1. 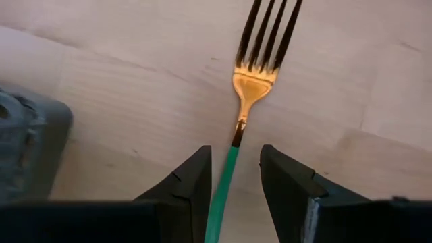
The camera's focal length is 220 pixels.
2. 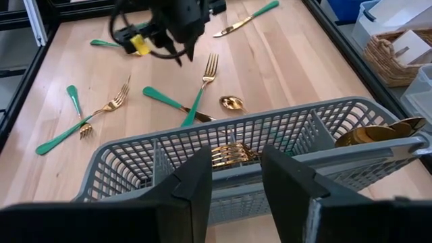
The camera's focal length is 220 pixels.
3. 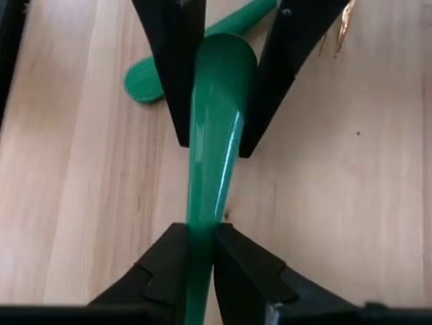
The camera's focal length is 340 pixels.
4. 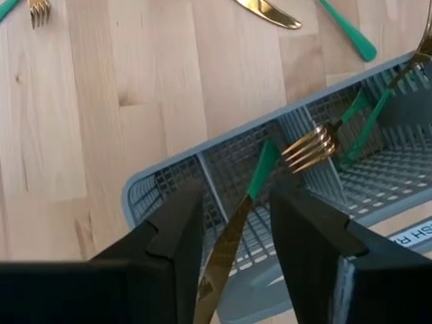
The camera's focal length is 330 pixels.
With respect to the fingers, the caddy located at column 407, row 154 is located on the right.
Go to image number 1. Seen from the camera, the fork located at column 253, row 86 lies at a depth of eleven centimetres.
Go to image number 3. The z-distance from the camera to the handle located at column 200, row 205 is ten centimetres.
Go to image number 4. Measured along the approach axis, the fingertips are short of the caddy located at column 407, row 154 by nineteen centimetres.
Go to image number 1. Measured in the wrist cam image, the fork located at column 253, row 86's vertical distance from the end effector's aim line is three centimetres up.
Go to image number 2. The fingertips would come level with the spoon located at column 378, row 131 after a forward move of seven centimetres.
